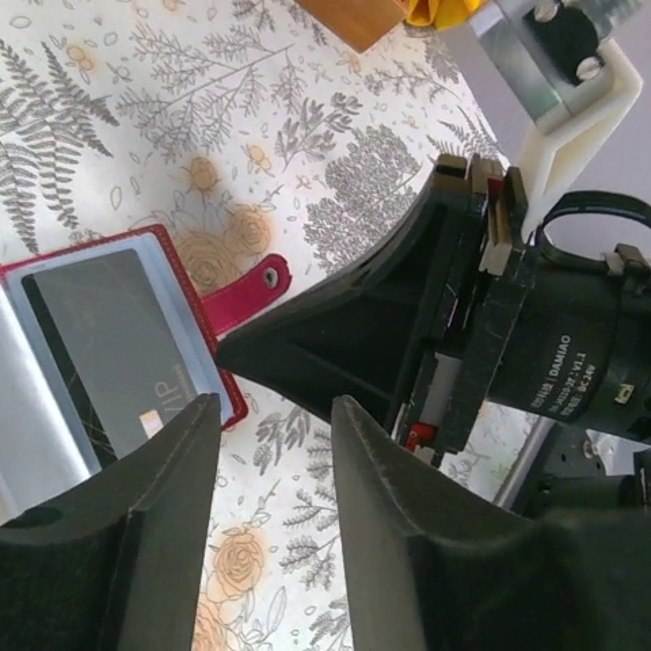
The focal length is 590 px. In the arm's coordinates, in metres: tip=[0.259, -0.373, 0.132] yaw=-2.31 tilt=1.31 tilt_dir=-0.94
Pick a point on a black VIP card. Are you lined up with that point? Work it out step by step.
Black VIP card: pixel (96, 308)
Spot straight below the gripper: (94, 461)
Error right in the picture ≈ -0.012 m
Error up in the picture ≈ 0.061 m
Picture right, in the arm's axes = (cos(yaw), sin(yaw)) = (cos(-2.31), sin(-2.31)) = (-0.674, -0.739)
Picture up, in the arm's axes = (-sin(yaw), cos(yaw)) = (0.739, -0.674)
Move = error right × picture right + error up × picture up = -0.012 × (-0.674, -0.739) + 0.061 × (0.739, -0.674) = (0.053, -0.032) m
Goal = tip + move = (0.259, -0.373) + (0.053, -0.032) = (0.312, -0.405) m
Distance to move = √(0.053² + (-0.032)²) = 0.062 m
Lined up (within 0.02 m)? 0.062 ≥ 0.02, so no
